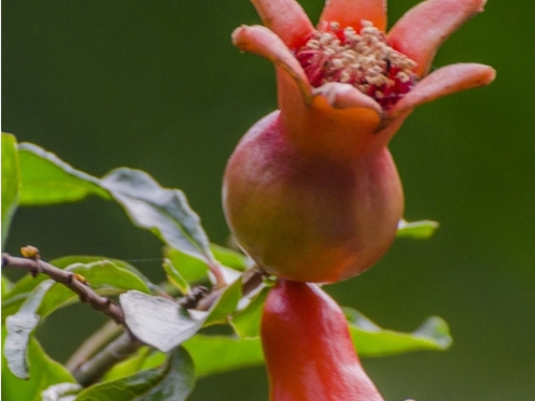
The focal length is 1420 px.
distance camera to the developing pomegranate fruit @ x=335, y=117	19.0 cm
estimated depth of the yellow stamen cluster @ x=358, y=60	19.8 cm
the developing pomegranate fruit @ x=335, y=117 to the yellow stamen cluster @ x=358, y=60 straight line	1.3 cm
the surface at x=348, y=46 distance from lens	20.2 cm
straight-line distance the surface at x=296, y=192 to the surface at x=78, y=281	3.8 cm
